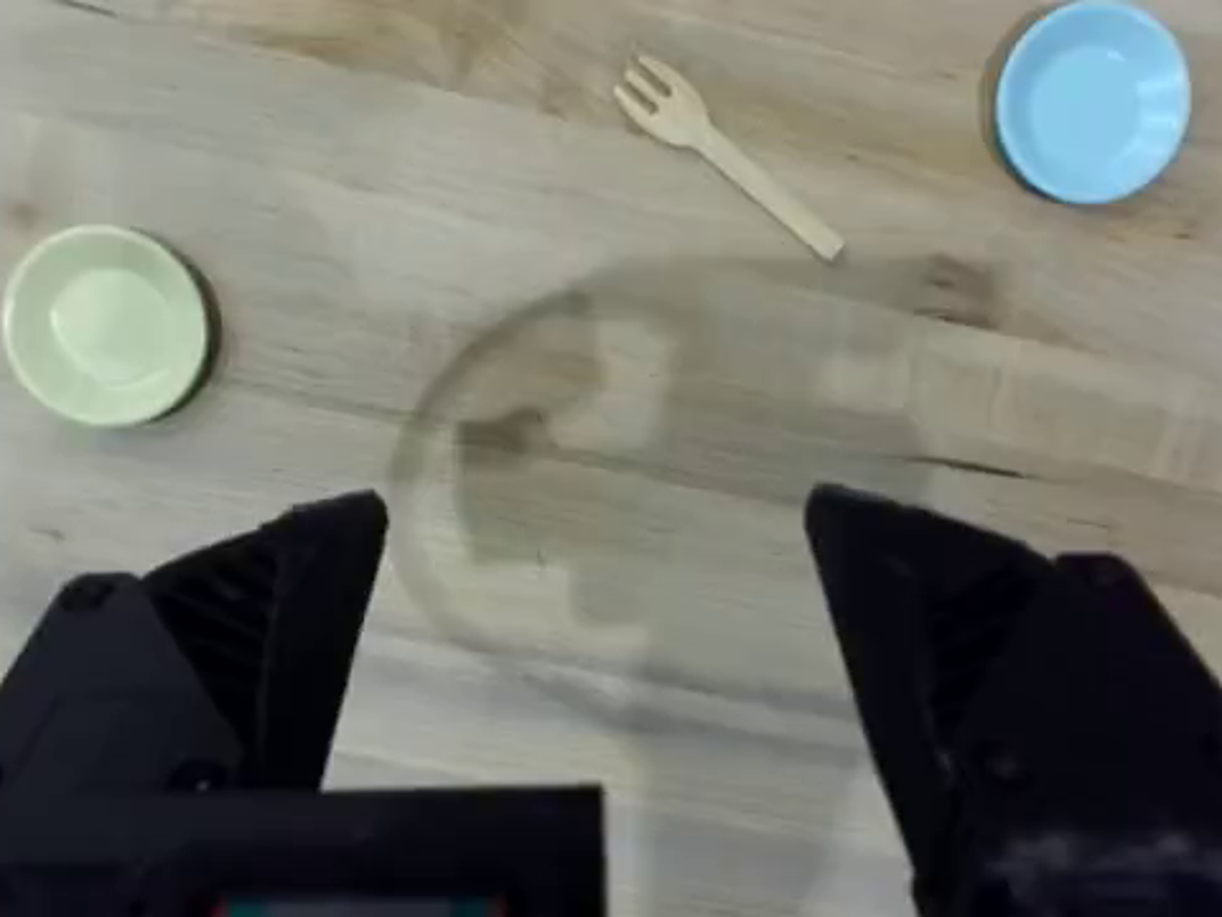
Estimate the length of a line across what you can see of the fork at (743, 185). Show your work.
Real span ≈ 10.5 cm
Endpoints: (626, 67), (807, 249)
Apparent span = sqrt((807 - 626)^2 + (249 - 67)^2) = 257 px
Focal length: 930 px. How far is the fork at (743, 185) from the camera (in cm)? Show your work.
Distance = focal length * real span / apparent span = 930 * 10.5 / 257 = 38.0 cm
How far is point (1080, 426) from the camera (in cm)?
40.5
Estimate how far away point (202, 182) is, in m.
0.375
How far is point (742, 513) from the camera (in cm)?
40.2
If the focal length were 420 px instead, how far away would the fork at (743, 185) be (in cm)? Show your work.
Distance = focal length * real span / apparent span = 420 * 10.5 / 257 = 17.2 cm
